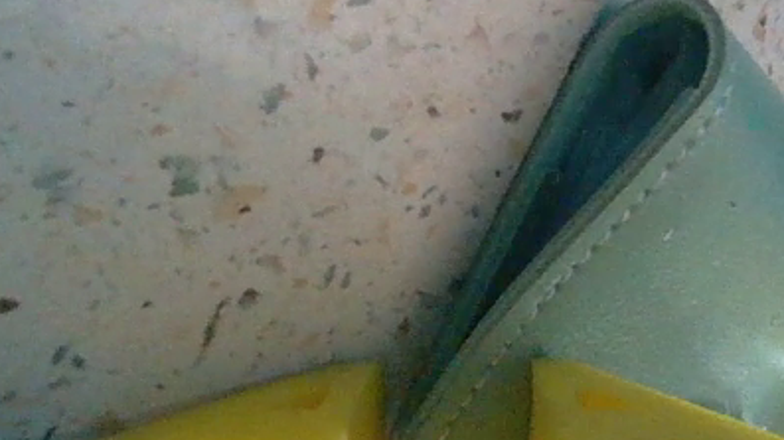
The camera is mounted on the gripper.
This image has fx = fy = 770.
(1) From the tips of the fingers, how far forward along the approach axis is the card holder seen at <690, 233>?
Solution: Approx. 0.9 cm.
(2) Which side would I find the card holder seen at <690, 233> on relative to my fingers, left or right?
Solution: Right.
